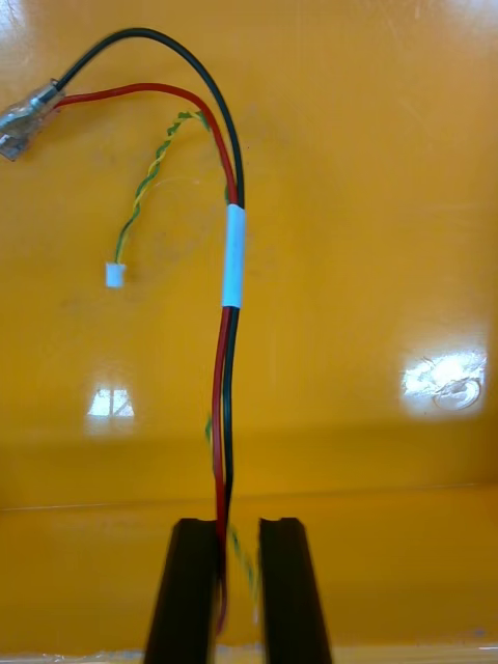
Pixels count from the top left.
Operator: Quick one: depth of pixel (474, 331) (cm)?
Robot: around 15.7 centimetres
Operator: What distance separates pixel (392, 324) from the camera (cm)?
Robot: around 15.6 centimetres
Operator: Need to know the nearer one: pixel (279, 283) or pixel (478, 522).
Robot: pixel (279, 283)
